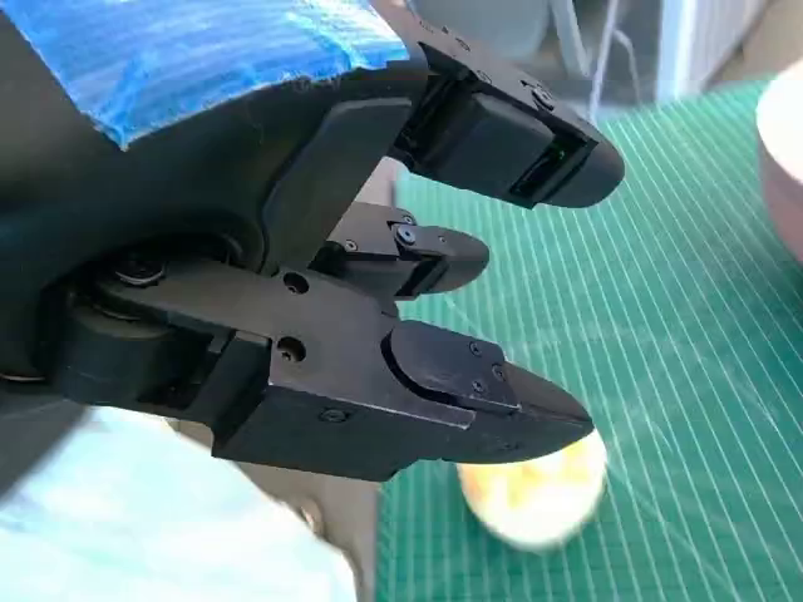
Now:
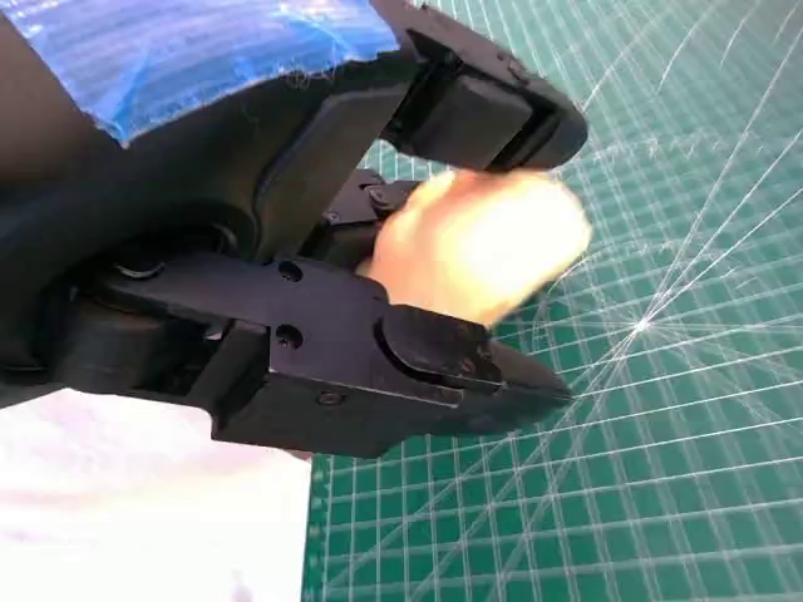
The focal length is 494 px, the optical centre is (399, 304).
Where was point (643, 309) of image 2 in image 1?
hidden
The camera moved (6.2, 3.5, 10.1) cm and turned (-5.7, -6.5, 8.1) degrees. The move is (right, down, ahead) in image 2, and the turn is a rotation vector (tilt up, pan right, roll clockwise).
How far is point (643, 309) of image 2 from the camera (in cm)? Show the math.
Match in image 1: hidden, so can't triangulate
Estimated depth ≈ 15.7 cm
